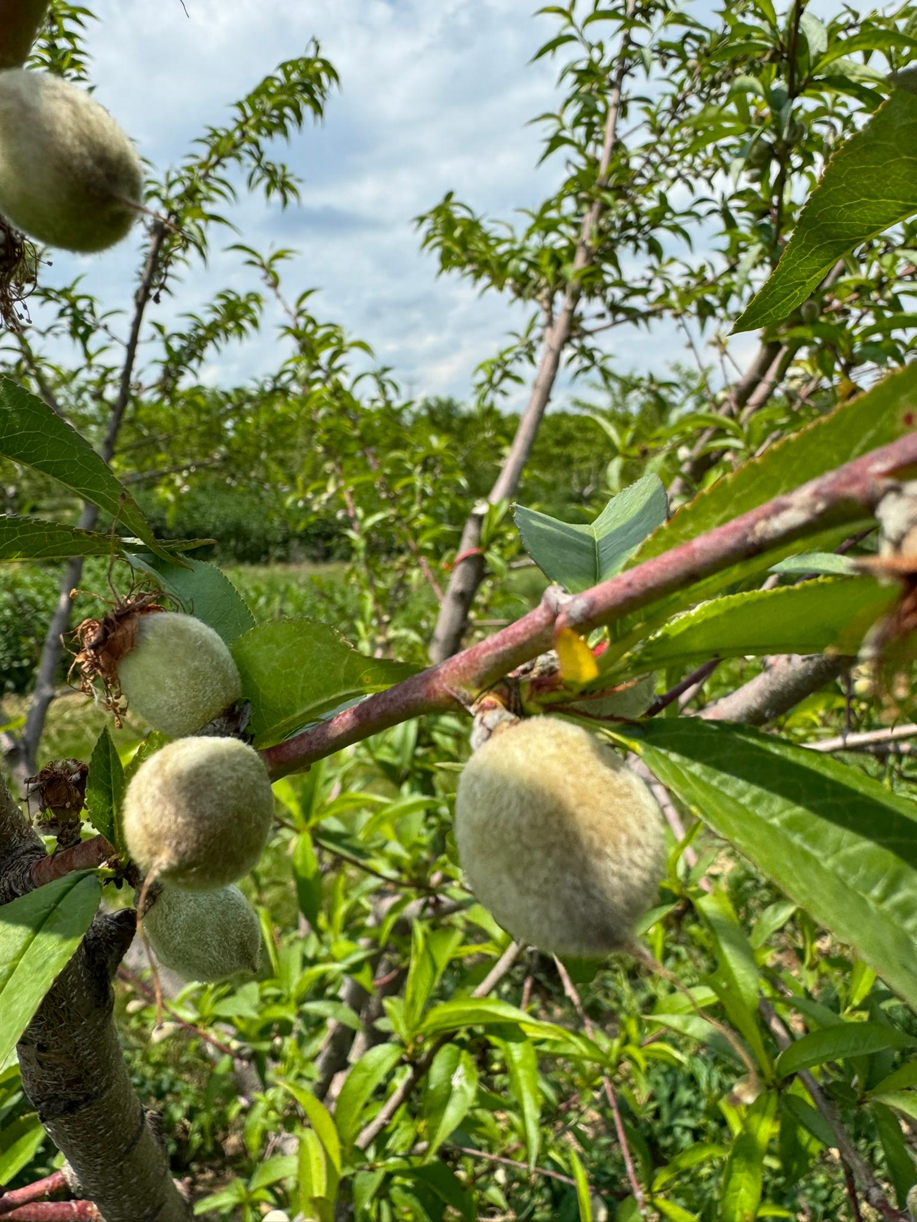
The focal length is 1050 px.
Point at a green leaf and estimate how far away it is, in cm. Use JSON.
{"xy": [773, 623], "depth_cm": 12.3}
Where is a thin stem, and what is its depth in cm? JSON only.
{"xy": [608, 1091], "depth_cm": 31.8}
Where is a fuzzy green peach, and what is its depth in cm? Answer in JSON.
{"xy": [557, 838], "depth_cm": 11.3}
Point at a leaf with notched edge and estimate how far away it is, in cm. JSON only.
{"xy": [303, 676], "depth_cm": 14.4}
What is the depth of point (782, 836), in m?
0.113
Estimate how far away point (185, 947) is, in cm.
15.7
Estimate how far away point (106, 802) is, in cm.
14.9
